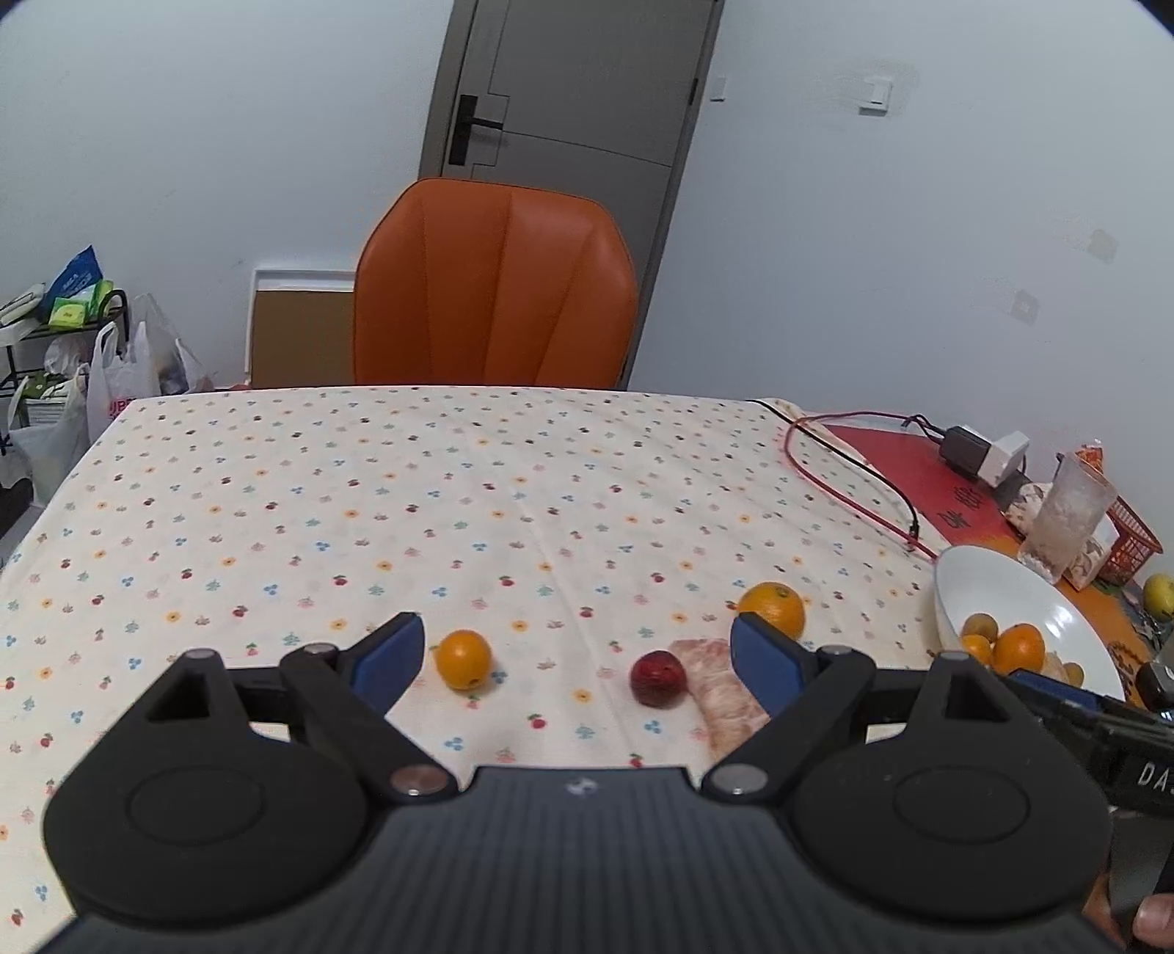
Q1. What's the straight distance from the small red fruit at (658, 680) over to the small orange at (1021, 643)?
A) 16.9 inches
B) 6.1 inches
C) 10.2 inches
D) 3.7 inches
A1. C) 10.2 inches

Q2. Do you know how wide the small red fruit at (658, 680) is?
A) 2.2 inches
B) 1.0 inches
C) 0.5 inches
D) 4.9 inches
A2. B) 1.0 inches

